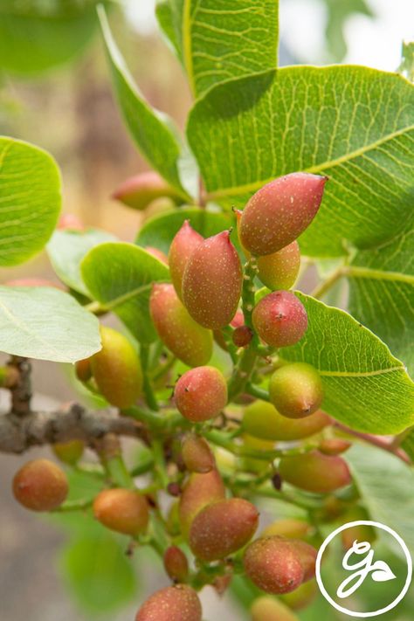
1. What's the distance to the green leaf seen at [143, 115] from the camera position? (Unit: inches) Roughly is fine. Answer in JSON.
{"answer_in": 11}
2. Measure the point at [8, 144] to the green leaf seen at [143, 115], straight line. (Unit: inches) Roughly is fine. Answer in JSON.
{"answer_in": 2}
3. Please compute the straight-line distance between the point at [52, 175] and the point at [332, 242]. (Unit: inches) Roughly is fine. Answer in JSON.
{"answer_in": 3}
4. How far away does the point at [373, 200] sit from the point where this was shot? (Unit: inches) Roughly is fine. Answer in JSON.
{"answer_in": 10}
5. Checking: how far is the point at [332, 242] from my camera right now? (Unit: inches) Roughly is fine. Answer in JSON.
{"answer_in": 11}
6. What's the distance to the point at [52, 175] from the camera position? (Unit: inches) Roughly is fine. Answer in JSON.
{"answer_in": 10}
7. Quick one: depth of the point at [8, 144]? (Unit: inches) Roughly is fine. Answer in JSON.
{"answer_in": 10}
